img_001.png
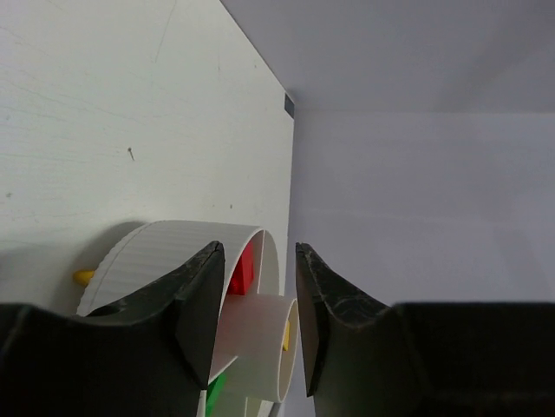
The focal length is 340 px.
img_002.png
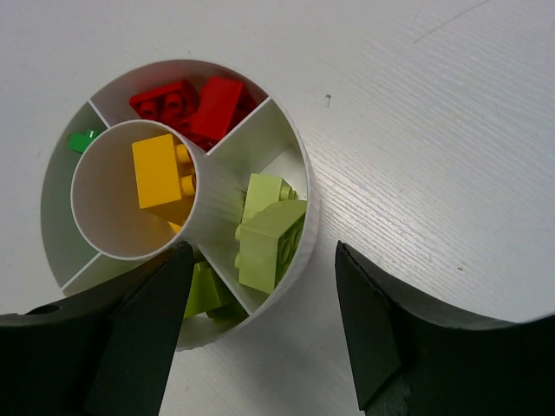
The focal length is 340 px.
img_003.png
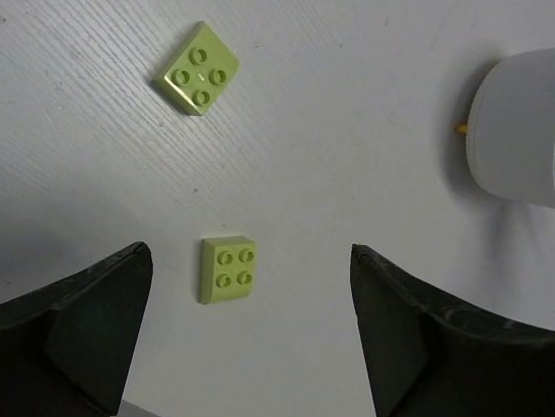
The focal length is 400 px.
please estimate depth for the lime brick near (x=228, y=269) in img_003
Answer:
Around 0.266 m.
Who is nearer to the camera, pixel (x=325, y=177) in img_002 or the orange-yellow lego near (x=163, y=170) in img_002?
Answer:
The orange-yellow lego near (x=163, y=170) in img_002.
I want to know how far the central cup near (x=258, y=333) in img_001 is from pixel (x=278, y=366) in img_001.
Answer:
My estimate is 0.020 m.
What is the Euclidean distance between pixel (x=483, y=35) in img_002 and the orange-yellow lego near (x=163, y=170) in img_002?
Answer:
Approximately 0.241 m.
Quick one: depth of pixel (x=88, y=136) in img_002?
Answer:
It's roughly 0.185 m from the lens.
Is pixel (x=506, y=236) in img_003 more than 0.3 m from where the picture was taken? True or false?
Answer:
true
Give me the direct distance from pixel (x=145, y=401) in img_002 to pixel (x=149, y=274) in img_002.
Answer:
That's roughly 0.037 m.
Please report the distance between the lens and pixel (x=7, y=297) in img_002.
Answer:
The depth is 0.291 m.
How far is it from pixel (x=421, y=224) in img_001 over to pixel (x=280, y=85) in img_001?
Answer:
Around 0.460 m.
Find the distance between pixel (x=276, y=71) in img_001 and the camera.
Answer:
It's roughly 0.573 m from the lens.
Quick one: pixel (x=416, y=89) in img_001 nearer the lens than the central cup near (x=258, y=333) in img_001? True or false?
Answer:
false
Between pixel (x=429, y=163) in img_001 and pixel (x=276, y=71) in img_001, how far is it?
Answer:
approx 0.435 m
